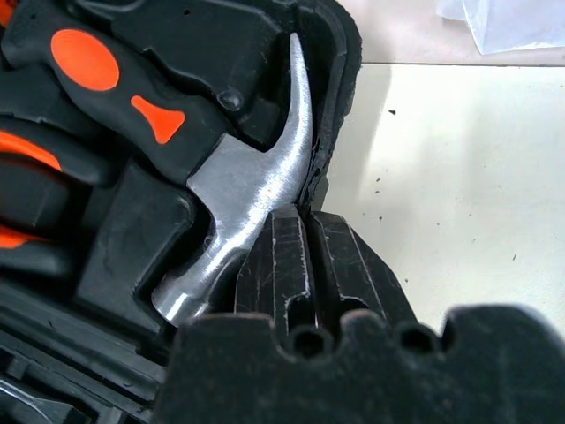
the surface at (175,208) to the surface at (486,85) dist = 129 mm
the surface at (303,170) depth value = 125 mm
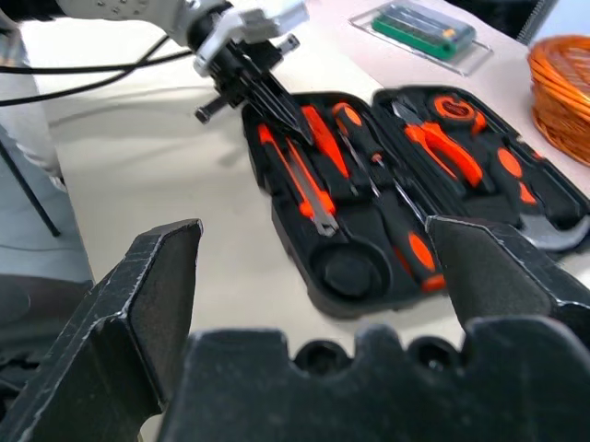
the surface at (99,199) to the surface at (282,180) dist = 155 mm
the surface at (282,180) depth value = 314 mm
